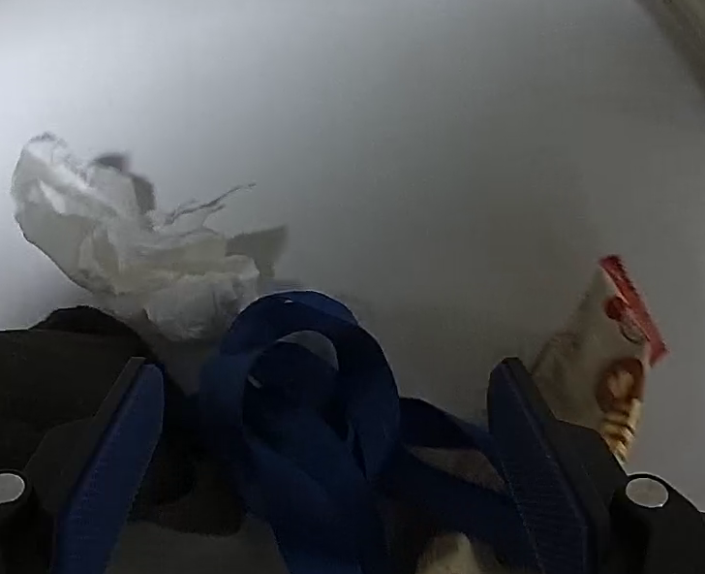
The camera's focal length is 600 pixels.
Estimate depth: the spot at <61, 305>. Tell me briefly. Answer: I'd estimate 0.191 m.
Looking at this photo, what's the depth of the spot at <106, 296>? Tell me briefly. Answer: Around 0.179 m.
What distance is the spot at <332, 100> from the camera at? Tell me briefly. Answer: 0.228 m or so.
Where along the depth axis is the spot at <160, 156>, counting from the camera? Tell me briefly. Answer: Looks like 0.219 m.
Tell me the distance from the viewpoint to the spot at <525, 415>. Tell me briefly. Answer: Approximately 0.101 m.
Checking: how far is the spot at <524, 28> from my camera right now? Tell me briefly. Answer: 0.246 m from the camera.
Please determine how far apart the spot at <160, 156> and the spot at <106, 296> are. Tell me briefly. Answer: Roughly 0.067 m.
